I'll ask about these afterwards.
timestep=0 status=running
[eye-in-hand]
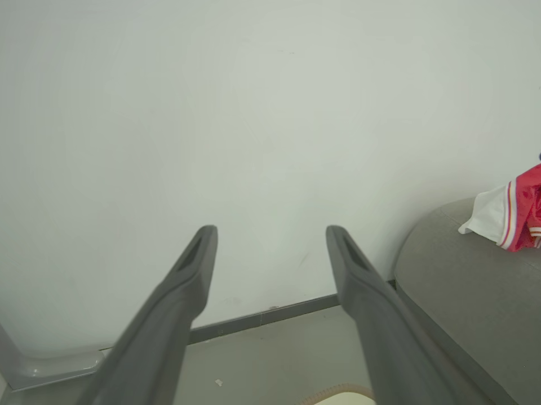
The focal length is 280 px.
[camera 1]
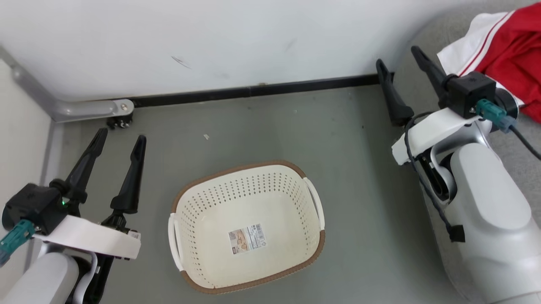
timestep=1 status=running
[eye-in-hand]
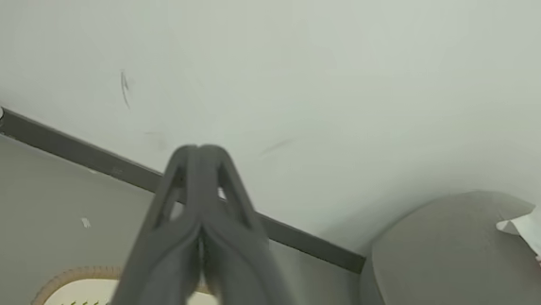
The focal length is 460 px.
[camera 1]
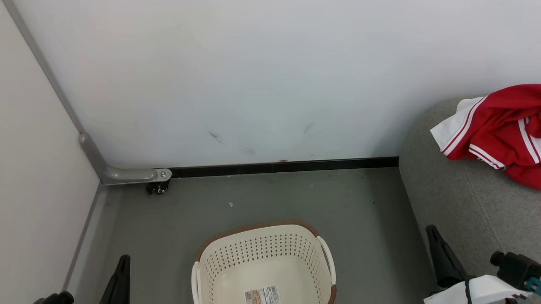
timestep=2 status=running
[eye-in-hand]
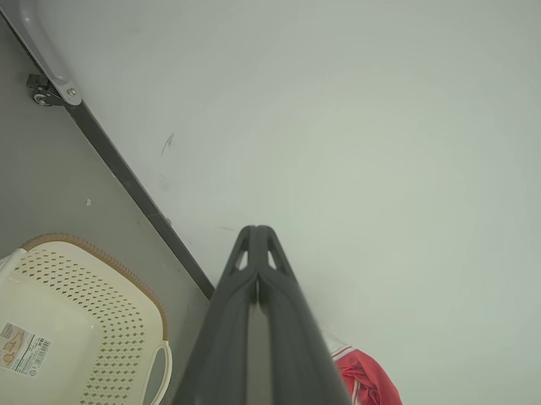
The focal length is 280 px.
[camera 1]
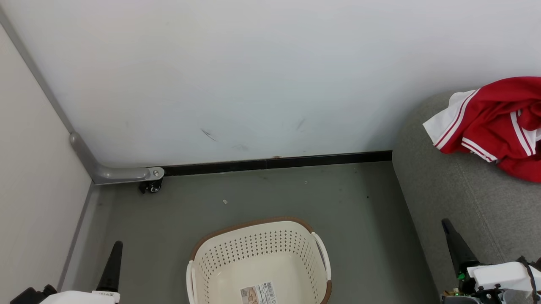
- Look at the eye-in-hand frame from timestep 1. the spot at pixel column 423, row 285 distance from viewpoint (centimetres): 73.6
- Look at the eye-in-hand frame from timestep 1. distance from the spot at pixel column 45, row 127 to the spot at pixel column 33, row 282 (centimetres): 24.0
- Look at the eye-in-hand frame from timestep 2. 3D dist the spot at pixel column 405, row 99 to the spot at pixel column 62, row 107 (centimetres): 66.1
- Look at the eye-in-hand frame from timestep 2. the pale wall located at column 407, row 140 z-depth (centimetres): 53.1
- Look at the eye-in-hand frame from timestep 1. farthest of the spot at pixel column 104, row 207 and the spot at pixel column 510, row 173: spot at pixel column 510, row 173
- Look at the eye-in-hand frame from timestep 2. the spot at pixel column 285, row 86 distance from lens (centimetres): 49.7
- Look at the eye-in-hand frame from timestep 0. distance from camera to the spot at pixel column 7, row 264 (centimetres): 41.8
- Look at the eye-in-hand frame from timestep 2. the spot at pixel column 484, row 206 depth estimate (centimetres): 59.4
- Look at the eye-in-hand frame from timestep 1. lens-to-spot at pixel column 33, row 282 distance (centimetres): 54.7
